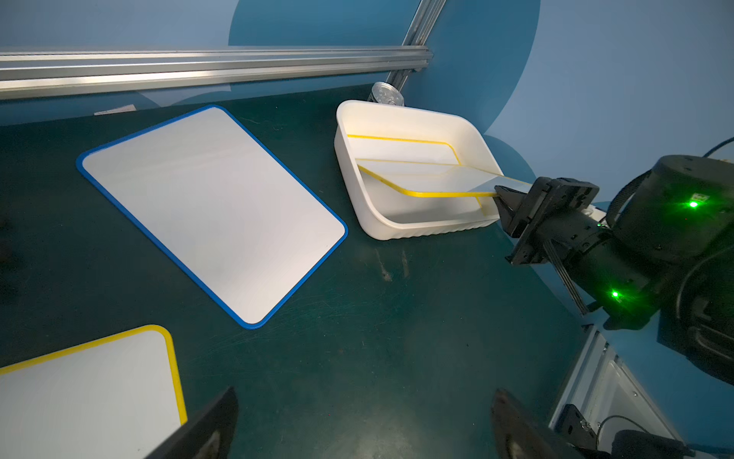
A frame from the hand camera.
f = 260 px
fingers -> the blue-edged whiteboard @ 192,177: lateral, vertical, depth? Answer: Looks like 23.4cm left, 0.7cm up and 29.2cm forward.
